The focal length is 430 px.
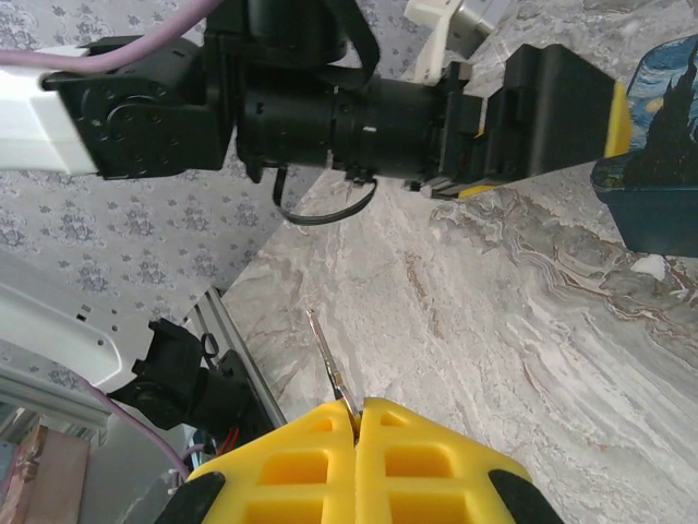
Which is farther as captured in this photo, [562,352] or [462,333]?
[462,333]

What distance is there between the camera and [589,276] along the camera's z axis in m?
0.314

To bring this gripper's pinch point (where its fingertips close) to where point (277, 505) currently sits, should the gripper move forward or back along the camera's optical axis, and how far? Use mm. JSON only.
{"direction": "back", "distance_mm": 34}

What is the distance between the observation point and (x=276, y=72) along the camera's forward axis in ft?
0.651

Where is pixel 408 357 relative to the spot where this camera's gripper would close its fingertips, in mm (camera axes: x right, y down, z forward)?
(51, 51, 290)

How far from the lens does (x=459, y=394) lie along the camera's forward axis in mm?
331

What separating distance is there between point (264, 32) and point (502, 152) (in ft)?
0.367

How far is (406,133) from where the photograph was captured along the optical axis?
0.684 ft

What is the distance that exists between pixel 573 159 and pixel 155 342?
405 millimetres

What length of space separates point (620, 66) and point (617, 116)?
290 mm

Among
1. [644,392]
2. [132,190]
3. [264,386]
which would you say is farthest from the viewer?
[132,190]

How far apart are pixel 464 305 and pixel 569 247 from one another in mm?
97

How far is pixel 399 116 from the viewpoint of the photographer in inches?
8.15

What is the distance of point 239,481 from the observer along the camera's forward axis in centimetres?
6.2

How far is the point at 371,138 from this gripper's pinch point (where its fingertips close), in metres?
0.150

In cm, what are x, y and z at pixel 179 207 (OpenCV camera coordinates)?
(-27.5, -8.6, 68.1)

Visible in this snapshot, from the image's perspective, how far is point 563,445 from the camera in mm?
265

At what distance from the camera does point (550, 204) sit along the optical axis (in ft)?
1.228

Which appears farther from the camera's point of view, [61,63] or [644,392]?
[644,392]

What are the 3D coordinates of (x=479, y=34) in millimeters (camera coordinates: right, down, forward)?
(67, -119, 221)

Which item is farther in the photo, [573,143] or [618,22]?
[618,22]

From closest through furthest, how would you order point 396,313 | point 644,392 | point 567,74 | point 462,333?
point 567,74 → point 644,392 → point 462,333 → point 396,313

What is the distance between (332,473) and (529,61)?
0.596ft

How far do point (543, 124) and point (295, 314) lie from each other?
409 millimetres

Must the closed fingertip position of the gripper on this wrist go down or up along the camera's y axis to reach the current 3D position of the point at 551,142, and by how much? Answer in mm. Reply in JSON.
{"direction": "up", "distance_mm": 85}

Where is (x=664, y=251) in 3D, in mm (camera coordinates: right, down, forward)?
(211, -7, 284)

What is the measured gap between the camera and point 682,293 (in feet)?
0.879
